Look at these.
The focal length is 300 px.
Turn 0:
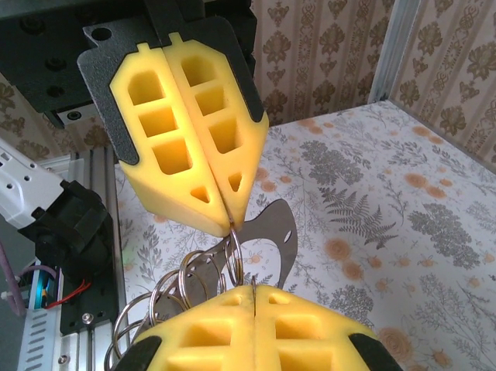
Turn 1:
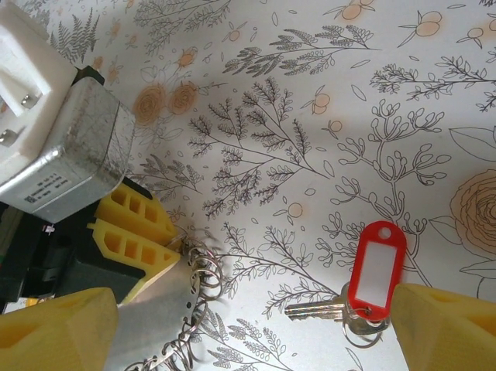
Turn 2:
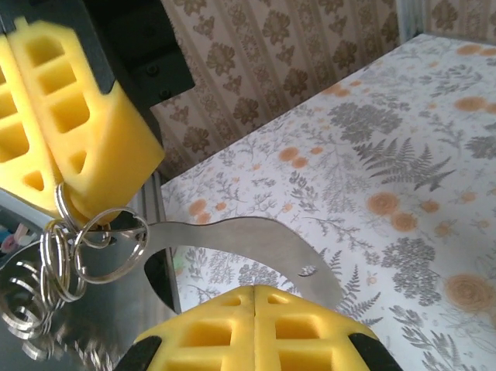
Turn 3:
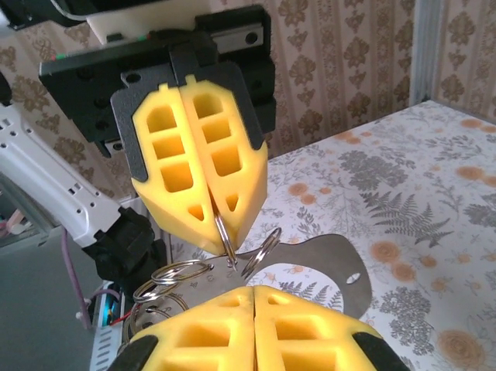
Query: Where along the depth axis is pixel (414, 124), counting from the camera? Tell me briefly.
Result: Maybe 700 mm.
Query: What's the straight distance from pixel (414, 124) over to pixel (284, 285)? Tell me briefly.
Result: About 510 mm, straight-line.
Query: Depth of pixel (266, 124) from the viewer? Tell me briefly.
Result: Looks like 178 mm.
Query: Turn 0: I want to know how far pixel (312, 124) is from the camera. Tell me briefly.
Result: The depth is 730 mm.
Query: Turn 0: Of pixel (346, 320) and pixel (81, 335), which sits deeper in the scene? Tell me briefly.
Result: It would be pixel (81, 335).
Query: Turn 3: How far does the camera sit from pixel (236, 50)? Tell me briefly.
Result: Close to 148 mm.
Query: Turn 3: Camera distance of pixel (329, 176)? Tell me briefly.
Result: 622 mm, roughly.
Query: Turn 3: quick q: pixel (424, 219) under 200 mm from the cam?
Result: No.
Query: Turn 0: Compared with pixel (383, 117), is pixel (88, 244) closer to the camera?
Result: Yes.
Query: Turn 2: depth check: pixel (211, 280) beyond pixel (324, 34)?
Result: No.
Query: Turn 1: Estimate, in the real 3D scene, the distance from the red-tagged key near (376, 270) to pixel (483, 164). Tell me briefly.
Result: ~70 mm
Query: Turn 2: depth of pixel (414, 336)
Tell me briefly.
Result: 295 mm from the camera.
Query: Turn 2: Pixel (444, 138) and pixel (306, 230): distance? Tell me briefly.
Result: About 251 mm.
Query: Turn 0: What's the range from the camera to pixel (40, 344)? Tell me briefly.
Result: Around 384 mm.
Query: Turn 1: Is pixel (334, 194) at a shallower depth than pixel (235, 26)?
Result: Yes.
